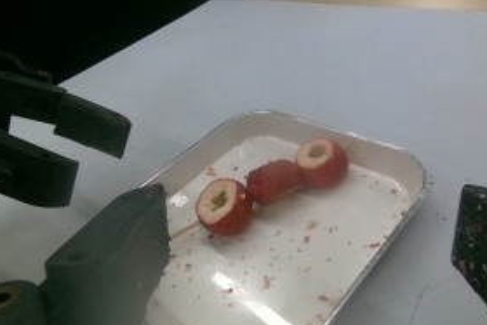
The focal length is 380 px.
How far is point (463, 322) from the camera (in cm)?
14.8
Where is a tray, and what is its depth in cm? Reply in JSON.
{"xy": [254, 289], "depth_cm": 18.0}
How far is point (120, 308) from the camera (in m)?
0.070
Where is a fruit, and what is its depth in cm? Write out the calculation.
Pixel: (223, 207)
Opposite edges: (195, 207), (251, 207)
Size in pixels = 251 − 195 = 56 px
True size ≈ 3.1 cm
Distance = focal length × true size / size in pixels = 380 × 3.1 / 56 = 21.0 cm
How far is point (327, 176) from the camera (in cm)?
20.8
